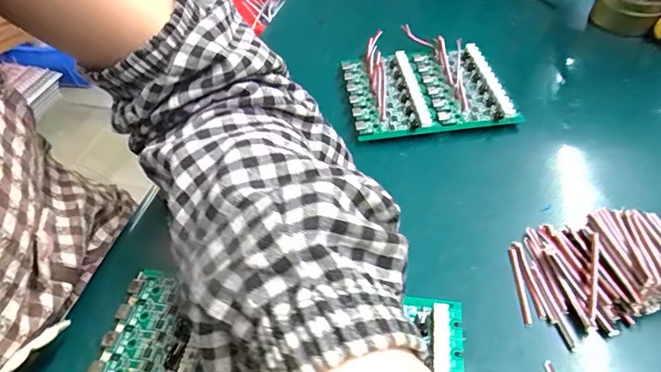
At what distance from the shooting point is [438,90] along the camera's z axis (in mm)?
356

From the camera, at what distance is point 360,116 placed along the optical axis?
0.34m

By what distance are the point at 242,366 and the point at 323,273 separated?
0.06 metres

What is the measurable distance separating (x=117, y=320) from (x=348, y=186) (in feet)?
0.54

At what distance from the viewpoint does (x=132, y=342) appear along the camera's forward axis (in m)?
0.24

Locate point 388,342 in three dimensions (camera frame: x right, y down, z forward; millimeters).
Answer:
(19, 52, 147)

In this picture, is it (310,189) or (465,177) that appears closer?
(310,189)

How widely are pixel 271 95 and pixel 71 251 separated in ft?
0.49

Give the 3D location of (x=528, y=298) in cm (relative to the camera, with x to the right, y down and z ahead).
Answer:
(10.9, 6.1, 24.3)

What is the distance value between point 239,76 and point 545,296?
204mm

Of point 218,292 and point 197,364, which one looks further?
point 197,364

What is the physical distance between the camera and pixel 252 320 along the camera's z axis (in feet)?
0.53

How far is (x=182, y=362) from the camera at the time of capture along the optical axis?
0.743 ft

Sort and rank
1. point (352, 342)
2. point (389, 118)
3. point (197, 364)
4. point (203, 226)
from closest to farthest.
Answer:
point (352, 342) < point (203, 226) < point (197, 364) < point (389, 118)

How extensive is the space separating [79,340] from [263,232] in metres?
0.16

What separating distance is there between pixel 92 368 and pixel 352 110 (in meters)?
0.24

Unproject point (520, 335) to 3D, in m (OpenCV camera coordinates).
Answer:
(0.099, 0.077, 0.230)

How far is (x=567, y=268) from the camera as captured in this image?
0.806ft

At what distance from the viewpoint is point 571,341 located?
0.23m

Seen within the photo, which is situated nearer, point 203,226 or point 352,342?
point 352,342

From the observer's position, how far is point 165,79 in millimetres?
221

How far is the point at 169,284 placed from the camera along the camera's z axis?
0.865 ft

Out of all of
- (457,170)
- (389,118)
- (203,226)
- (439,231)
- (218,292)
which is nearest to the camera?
(218,292)
